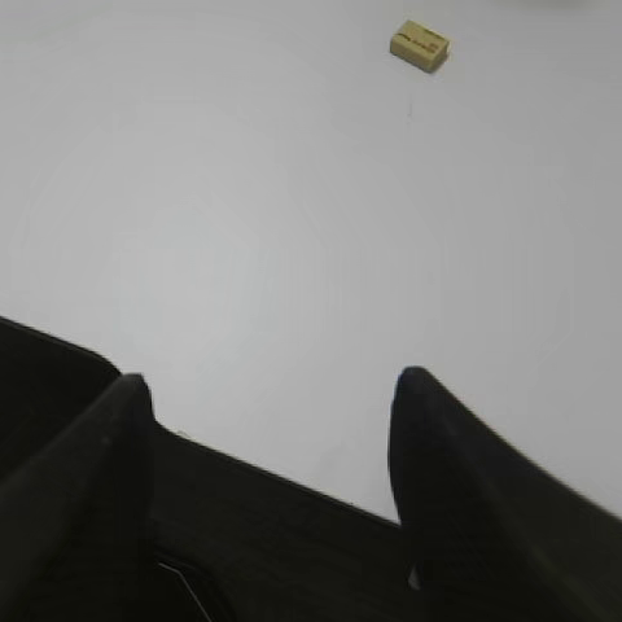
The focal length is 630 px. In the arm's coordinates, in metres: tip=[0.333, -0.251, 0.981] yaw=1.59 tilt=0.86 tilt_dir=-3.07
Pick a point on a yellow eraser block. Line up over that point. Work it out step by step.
Yellow eraser block: pixel (415, 44)
Going straight down, the gripper lands at: (305, 558)
Offset right in the picture ≈ 0.082 m
Offset up in the picture ≈ 0.273 m
Picture right, in the arm's axes = (cos(yaw), sin(yaw)) = (cos(1.59), sin(1.59)) = (-0.019, 1.000)
Picture up, in the arm's axes = (-sin(yaw), cos(yaw)) = (-1.000, -0.019)
Move = offset right × picture right + offset up × picture up = 0.082 × (-0.019, 1.000) + 0.273 × (-1.000, -0.019) = (-0.275, 0.077) m
Target = tip + move = (0.333, -0.251) + (-0.275, 0.077) = (0.058, -0.174) m
Distance to move = √((-0.275)² + 0.077²) = 0.286 m
Lined up to begin with (within 0.02 m)? 0.286 ≥ 0.02, so no
